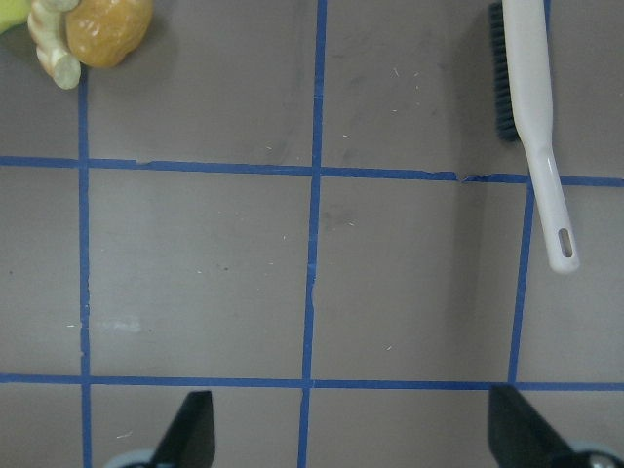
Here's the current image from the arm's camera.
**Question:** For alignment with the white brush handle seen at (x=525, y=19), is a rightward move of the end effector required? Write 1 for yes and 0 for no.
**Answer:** 1

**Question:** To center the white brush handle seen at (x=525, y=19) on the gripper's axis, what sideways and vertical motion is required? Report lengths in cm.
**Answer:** 18 centimetres to the right, then 23 centimetres up

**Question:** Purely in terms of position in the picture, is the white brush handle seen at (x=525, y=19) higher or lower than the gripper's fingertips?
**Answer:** higher

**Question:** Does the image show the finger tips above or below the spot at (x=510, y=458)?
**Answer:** above

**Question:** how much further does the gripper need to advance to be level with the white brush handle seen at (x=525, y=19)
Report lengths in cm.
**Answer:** 29 centimetres

